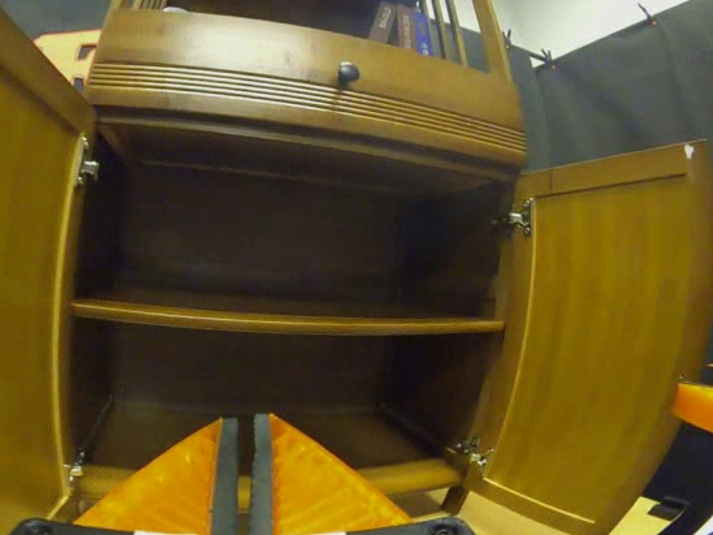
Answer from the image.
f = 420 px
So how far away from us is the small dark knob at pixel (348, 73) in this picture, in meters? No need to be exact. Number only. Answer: 0.44
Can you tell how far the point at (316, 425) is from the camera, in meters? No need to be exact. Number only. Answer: 0.82
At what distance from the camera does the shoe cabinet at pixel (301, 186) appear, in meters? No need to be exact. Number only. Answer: 0.82
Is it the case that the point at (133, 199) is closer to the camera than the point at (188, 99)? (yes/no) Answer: no
